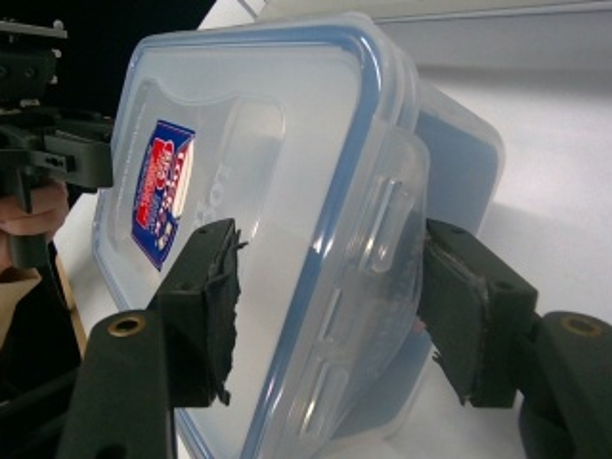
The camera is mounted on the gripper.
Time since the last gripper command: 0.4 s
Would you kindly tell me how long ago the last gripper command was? The last gripper command was 0.4 s ago.
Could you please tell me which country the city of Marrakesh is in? It is in Morocco.
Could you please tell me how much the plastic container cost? I'm sorry, but the photo doesn't show what it cost, so I can't tell.
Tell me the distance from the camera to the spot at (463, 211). about 11.4 cm
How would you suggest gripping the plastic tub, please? Please grip it firmly but gently by its sides, taking care not to squeeze hard enough to bend the plastic or pop the lid.
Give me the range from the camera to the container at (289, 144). about 10.1 cm
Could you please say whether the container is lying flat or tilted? The container is tilted at an angle.
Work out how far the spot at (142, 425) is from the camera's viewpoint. about 4.2 cm
